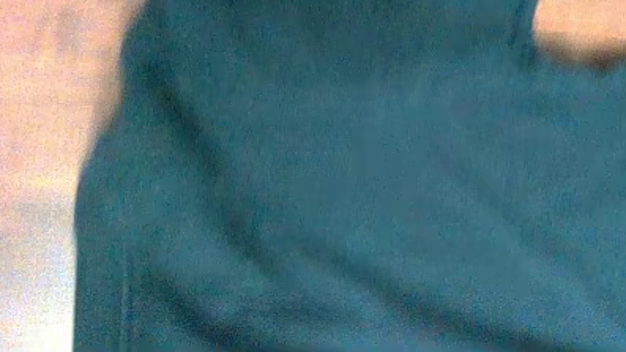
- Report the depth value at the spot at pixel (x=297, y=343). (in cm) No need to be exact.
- roughly 25 cm
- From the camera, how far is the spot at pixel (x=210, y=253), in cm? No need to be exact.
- roughly 24 cm
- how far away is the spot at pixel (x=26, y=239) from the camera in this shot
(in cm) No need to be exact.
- roughly 23 cm
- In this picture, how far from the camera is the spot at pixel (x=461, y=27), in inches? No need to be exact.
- roughly 10 in
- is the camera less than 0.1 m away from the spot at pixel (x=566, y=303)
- no
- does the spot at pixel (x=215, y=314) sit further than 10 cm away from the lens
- yes
